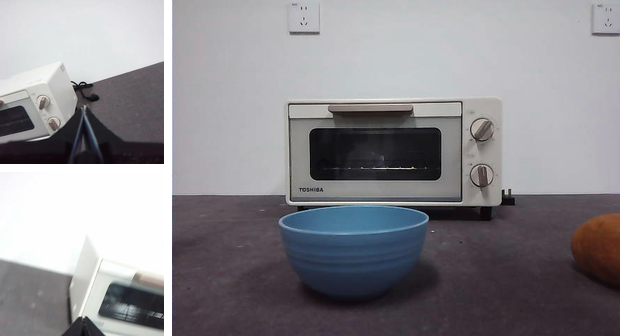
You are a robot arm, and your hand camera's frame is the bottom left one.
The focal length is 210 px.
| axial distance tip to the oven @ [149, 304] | 12.1 in. |
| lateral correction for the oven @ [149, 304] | Right. |
